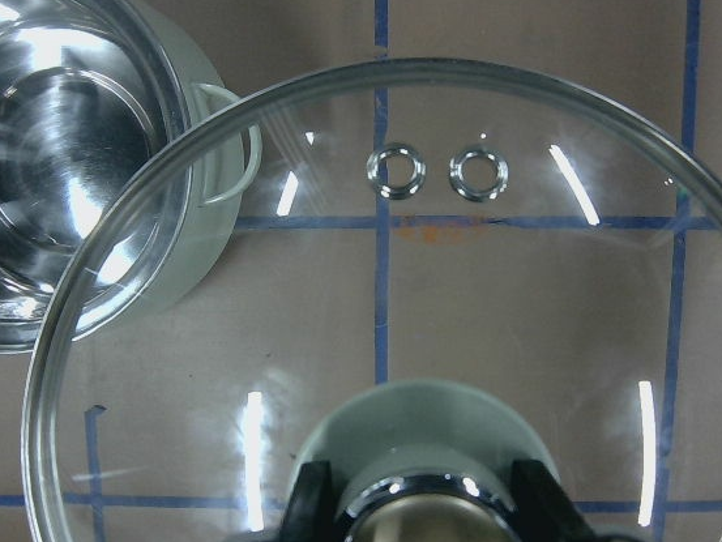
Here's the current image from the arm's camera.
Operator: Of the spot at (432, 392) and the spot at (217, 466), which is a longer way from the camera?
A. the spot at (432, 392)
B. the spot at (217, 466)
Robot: B
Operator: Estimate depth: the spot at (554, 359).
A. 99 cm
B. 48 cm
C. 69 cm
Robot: B
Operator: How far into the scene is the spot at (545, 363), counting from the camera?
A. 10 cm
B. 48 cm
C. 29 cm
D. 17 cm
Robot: B
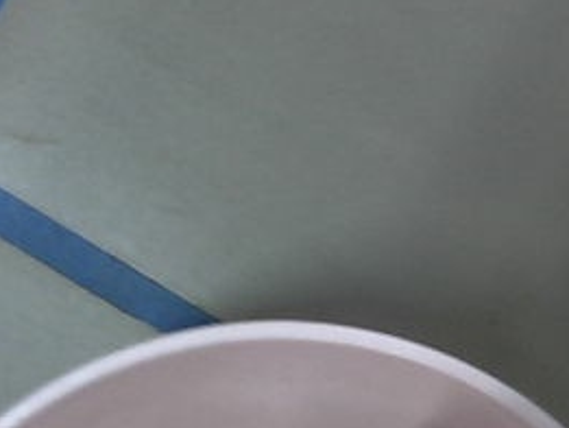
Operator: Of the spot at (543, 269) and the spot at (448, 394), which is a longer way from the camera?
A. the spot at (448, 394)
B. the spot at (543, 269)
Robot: B
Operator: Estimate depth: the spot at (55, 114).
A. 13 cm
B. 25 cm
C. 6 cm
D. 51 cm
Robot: B
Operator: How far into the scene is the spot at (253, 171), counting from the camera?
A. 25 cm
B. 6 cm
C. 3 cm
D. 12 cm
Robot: A
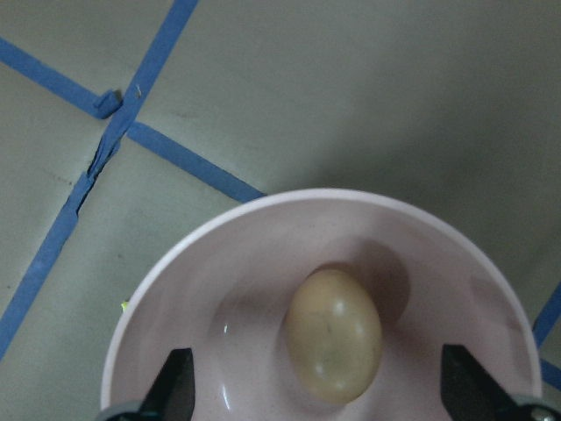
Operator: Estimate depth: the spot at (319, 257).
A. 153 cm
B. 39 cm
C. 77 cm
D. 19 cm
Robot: D
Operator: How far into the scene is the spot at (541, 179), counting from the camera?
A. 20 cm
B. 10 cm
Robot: A
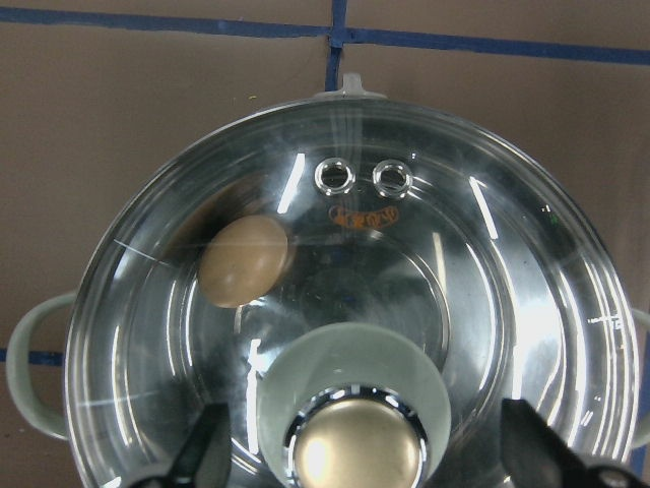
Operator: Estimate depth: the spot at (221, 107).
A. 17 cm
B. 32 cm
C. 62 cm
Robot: B
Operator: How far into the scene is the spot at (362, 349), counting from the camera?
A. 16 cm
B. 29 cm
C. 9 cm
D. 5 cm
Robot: A
